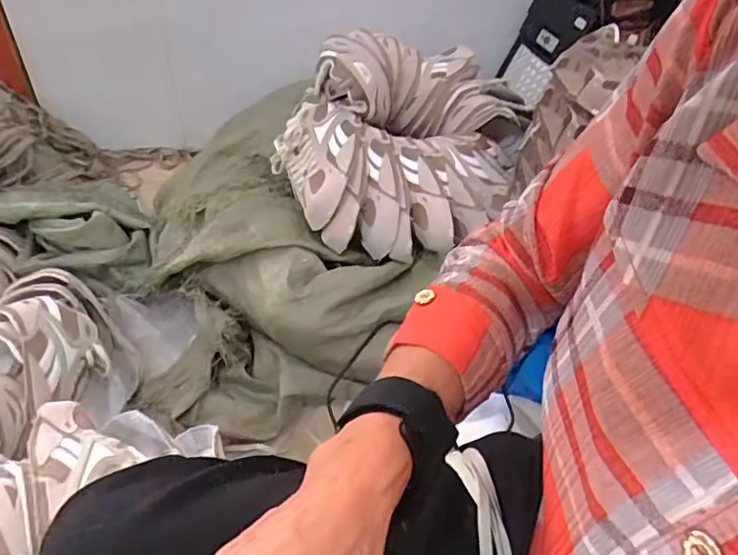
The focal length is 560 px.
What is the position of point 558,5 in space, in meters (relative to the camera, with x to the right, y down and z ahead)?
(0.431, -0.618, 1.279)

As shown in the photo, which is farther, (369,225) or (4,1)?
(4,1)

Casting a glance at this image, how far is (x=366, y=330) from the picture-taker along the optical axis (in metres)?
0.808

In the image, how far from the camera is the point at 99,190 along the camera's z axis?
3.835ft

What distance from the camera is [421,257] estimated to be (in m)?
0.859

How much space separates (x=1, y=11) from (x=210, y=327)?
740 mm

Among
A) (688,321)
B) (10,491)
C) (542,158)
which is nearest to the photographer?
(688,321)

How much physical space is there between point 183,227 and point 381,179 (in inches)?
13.73

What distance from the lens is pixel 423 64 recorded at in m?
1.025

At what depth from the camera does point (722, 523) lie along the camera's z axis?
0.174 m

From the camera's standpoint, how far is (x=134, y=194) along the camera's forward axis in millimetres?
1244

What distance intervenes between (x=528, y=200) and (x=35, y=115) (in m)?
1.251

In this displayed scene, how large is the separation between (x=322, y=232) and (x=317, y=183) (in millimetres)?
71

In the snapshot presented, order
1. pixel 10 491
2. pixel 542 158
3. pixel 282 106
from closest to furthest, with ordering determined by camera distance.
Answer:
pixel 10 491 < pixel 542 158 < pixel 282 106

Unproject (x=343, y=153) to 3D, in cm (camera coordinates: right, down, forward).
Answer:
(-3.8, -18.9, 86.0)

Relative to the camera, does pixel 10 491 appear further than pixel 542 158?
No

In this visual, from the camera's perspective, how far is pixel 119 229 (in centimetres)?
96.0

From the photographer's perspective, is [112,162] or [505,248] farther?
[112,162]

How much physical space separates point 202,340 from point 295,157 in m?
0.325

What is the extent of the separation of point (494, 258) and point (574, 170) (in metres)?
0.077

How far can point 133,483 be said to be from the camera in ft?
1.110

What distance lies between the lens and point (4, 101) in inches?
45.37

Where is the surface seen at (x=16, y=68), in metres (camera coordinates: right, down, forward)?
(-0.747, -0.443, 1.199)
